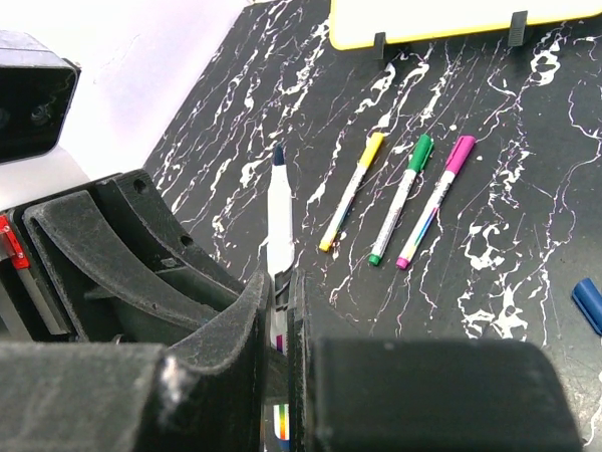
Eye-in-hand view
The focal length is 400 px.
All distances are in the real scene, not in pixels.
<question>Measure pixel (x=447, y=312) to pixel (x=331, y=265), straight line. Tell me briefly.</question>
<answer>Roughly 4.7 inches.</answer>
<question>Measure pixel (x=45, y=34) to pixel (x=538, y=86), straight line. Tell me briefly.</question>
<answer>Roughly 25.2 inches.</answer>
<question>Measure pixel (x=1, y=251) to pixel (x=492, y=59), straight line. Tell me briefly.</question>
<answer>Roughly 17.4 inches.</answer>
<question>Which is nearer to the camera, would you say: pixel (x=191, y=125) or pixel (x=492, y=59)? Tell me briefly.</question>
<answer>pixel (x=492, y=59)</answer>
<question>Identify the one closer to the camera: pixel (x=1, y=251) or pixel (x=447, y=312). Tell me briefly.</question>
<answer>Closer: pixel (x=1, y=251)</answer>
<question>From the camera's point of view, which is nearer: pixel (x=45, y=34) or pixel (x=538, y=86)? Tell me briefly.</question>
<answer>Closer: pixel (x=538, y=86)</answer>
<question>Depth to pixel (x=331, y=265), please. Tell me briefly.</question>
<answer>Close to 15.3 inches.</answer>
